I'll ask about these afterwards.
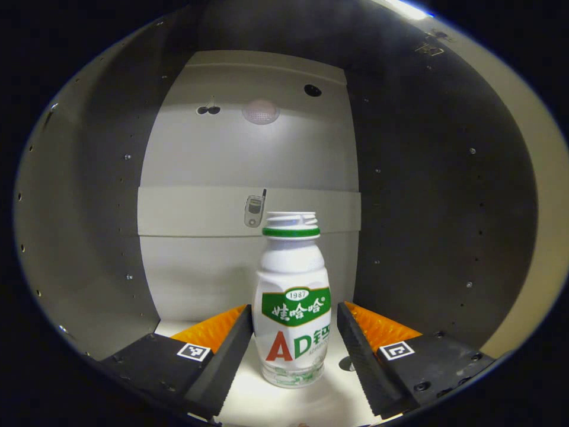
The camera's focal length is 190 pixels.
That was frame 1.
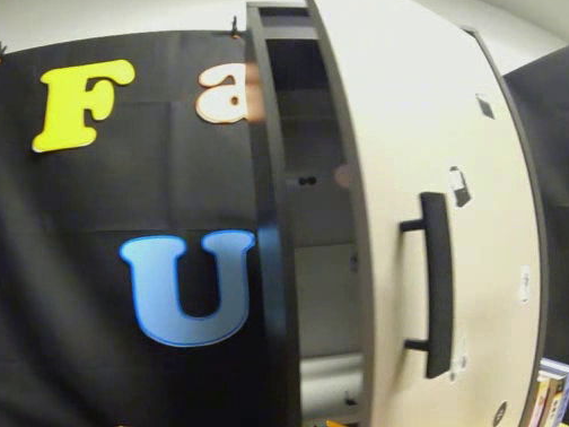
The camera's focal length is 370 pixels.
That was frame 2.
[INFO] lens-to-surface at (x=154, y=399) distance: 0.776 m.
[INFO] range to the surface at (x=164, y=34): 0.974 m.
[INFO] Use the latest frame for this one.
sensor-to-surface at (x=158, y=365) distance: 0.798 m.
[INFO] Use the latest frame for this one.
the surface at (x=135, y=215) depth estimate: 0.852 m.
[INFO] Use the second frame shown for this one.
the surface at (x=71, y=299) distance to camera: 0.765 m.
